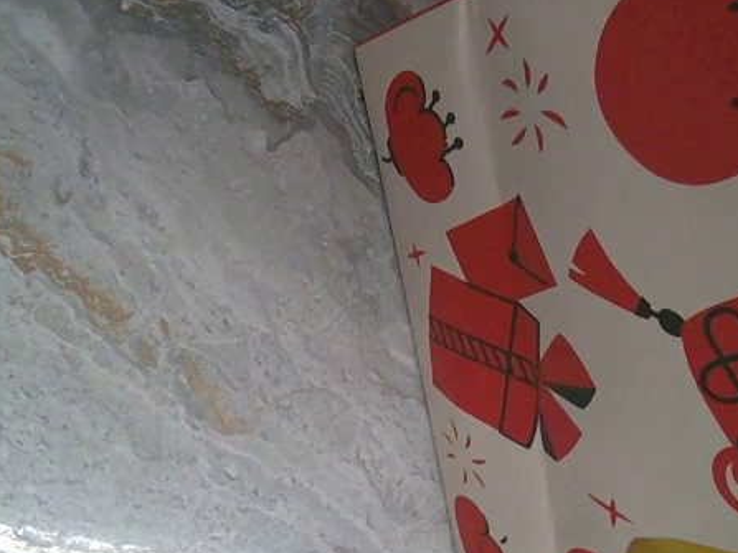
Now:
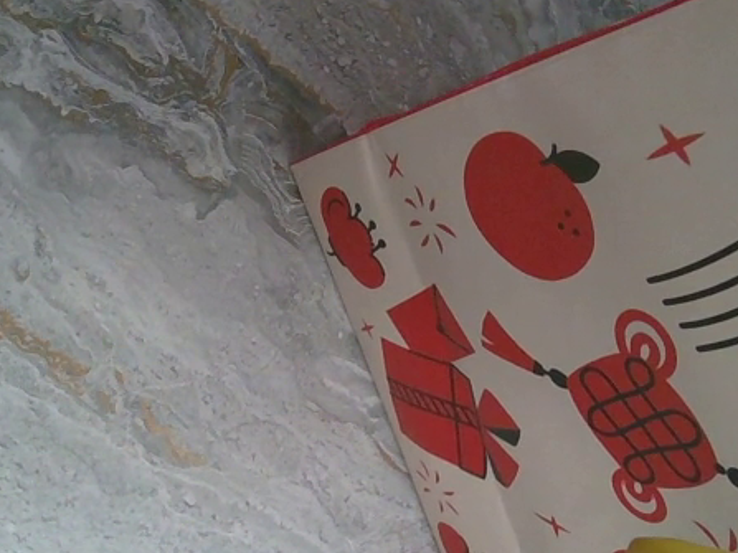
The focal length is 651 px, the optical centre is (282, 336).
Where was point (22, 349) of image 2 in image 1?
[57, 284]
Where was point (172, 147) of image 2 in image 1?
[246, 62]
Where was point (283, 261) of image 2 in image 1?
[357, 209]
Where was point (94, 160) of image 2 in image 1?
[156, 68]
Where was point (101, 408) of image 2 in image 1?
[141, 360]
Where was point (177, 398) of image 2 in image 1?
[227, 356]
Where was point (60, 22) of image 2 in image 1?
out of view
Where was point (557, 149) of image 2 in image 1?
moved
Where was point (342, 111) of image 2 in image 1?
hidden
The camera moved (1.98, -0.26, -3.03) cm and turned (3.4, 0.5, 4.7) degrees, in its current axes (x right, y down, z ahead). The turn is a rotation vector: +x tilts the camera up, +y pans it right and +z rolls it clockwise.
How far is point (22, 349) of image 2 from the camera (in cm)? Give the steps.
Same point in image 1: (57, 284)
Lens distortion: small
Without the rotation = (57, 284) rotated by (-3.4, -0.5, -4.7) degrees = (49, 341)
Disparity in x = 49 - 22 = 27 px
Pixels from centre = 49 - 282 = -233 px
Depth = (focal length * move right - pixels from centre * move ahead) / disparity = (651 * 1.98 - (-233) * (-3.03)) / 27 = (1288.98 - 705.99) / 27 = 582.99 / 27 = 21.6 cm
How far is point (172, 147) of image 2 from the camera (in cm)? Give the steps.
Same point in image 1: (246, 62)
Lens distortion: small
Without the rotation = (246, 62) rotated by (-3.4, -0.5, -4.7) degrees = (221, 110)
Disparity in x = 221 - 172 = 49 px
Pixels from centre = 221 - 282 = -61 px
Depth = (focal length * move right - pixels from centre * move ahead) / disparity = (651 * 1.98 - (-61) * (-3.03)) / 49 = (1288.98 - 184.83) / 49 = 1104.15 / 49 = 22.5 cm
